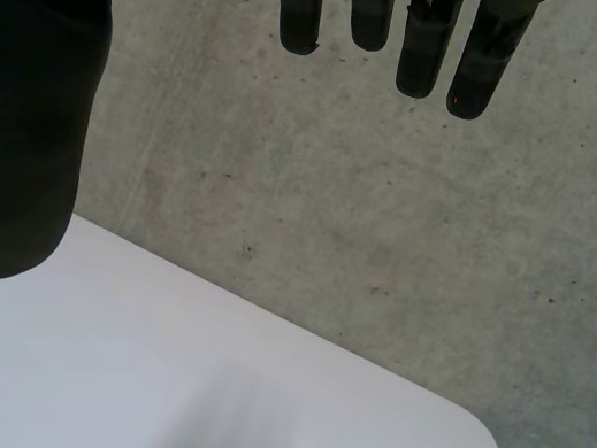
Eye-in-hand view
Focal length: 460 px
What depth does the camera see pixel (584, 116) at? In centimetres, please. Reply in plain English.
The depth is 61.6 cm.
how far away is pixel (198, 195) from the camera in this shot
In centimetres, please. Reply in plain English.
70.1 cm from the camera.
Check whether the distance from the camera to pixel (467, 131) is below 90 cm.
Yes.
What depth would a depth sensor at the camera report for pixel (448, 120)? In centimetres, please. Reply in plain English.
Estimated at 63.9 cm.
